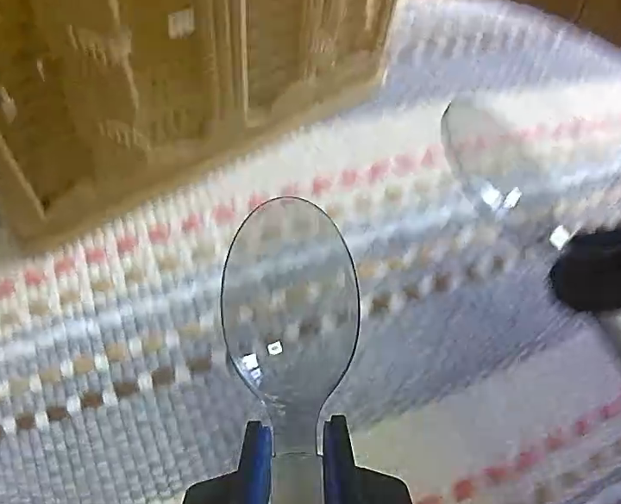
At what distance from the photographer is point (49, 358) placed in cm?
16.5

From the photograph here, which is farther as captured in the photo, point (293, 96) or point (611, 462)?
point (293, 96)

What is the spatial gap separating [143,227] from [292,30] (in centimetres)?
9.2

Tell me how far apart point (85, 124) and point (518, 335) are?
16.5cm

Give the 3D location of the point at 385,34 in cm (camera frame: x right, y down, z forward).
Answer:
(3.3, -9.7, 22.1)

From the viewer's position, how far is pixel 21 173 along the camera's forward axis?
156 millimetres

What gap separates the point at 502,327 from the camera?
0.18 m

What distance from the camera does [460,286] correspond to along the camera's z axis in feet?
0.62

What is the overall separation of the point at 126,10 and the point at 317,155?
4.20 inches

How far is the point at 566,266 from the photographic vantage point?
0.14 meters

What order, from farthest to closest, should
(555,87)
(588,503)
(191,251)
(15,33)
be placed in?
(555,87) > (191,251) > (588,503) > (15,33)

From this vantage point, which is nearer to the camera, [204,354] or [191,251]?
[204,354]

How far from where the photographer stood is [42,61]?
13.0cm

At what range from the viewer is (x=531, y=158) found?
231 millimetres

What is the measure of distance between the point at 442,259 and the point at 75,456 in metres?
0.15

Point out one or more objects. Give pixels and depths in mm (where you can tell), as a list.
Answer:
- clear plastic spoon [290, 313]
- striped woven mat [40, 339]: 169 mm
- wooden cutlery tray [161, 21]: 144 mm

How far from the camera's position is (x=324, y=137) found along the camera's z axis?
0.23m

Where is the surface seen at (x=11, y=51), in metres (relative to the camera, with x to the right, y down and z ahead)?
(-0.080, -0.057, 0.121)
